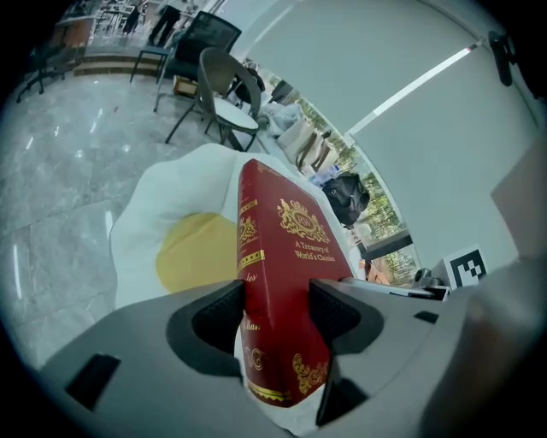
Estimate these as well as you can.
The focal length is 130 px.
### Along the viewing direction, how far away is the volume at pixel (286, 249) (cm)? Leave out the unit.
10.0

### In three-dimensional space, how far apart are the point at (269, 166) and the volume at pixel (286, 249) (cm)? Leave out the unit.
48.7

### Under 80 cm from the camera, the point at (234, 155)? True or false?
true

